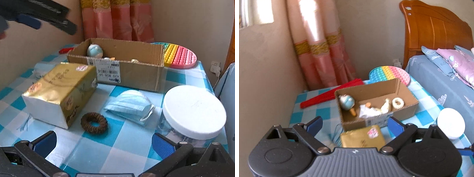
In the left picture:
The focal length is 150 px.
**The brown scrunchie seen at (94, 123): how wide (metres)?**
0.047 m

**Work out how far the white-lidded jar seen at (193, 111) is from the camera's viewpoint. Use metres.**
0.169 m

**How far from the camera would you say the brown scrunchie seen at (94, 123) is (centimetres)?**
26.2 cm

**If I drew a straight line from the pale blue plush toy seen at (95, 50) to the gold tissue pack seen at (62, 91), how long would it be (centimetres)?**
21.5 cm

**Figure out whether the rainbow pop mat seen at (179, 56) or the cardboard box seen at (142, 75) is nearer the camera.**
The cardboard box

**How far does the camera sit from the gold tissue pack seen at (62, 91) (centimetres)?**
24.0 cm

